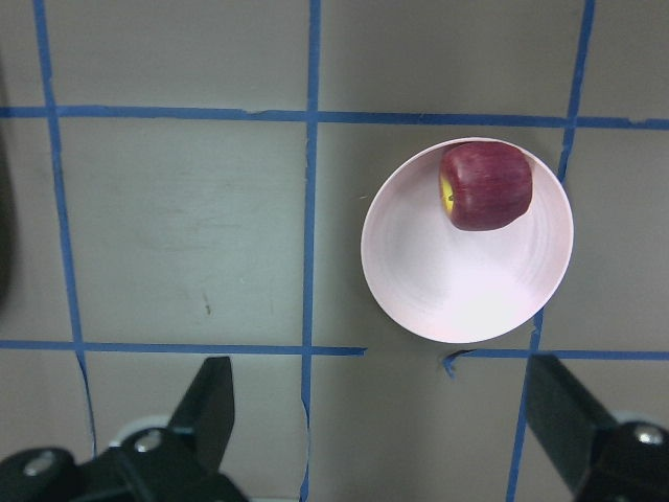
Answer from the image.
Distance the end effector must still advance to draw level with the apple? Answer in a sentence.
The apple is 24.6 centimeters ahead.
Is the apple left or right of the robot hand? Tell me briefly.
Right, as far as I can tell.
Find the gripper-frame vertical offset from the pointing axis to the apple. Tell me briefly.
Approximately 4.9 centimeters up.
